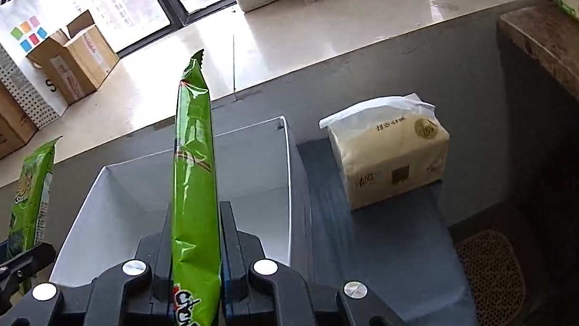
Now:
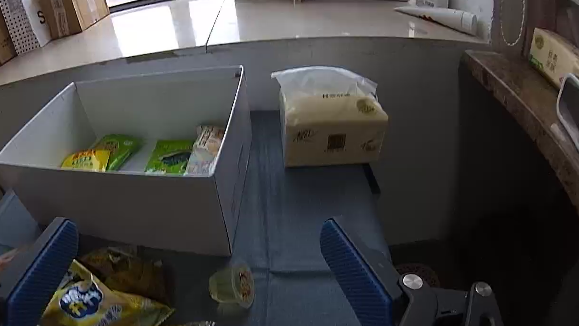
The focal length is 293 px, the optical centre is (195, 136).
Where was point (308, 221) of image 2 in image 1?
[385, 268]
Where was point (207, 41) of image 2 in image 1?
[234, 85]
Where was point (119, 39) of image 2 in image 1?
[140, 93]
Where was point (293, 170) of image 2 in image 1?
[359, 212]
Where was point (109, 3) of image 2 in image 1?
[115, 48]
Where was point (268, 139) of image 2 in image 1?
[325, 177]
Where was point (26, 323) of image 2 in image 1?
on the gripper
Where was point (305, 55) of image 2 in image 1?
[343, 74]
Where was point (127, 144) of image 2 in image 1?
hidden
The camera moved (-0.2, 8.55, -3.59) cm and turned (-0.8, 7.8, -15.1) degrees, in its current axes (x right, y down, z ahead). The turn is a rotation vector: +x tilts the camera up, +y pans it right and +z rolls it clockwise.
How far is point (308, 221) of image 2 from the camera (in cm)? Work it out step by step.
In image 1: (385, 268)
Lens distortion: too large to triangulate
Depth by eye ≈ 30.2 cm
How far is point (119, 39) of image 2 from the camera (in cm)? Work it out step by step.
In image 1: (140, 93)
Lens distortion: too large to triangulate
Depth by eye ≈ 60.2 cm
